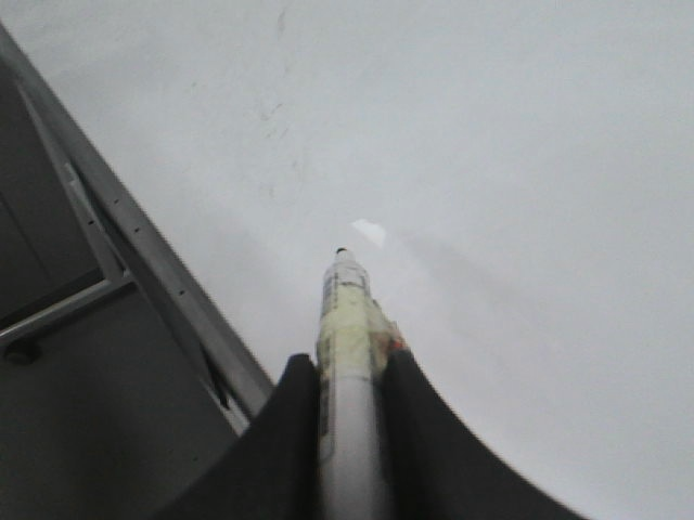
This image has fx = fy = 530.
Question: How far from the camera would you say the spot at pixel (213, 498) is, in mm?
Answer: Its depth is about 65 millimetres.

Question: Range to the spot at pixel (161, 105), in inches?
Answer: Estimated at 14.5 inches.

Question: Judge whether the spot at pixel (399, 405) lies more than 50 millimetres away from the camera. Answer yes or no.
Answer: Yes.

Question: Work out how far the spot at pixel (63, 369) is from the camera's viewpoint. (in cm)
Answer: Close to 127.8 centimetres.

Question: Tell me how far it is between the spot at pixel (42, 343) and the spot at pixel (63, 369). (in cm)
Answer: Roughly 10.5 centimetres.

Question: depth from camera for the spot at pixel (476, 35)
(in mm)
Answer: About 254 millimetres from the camera.

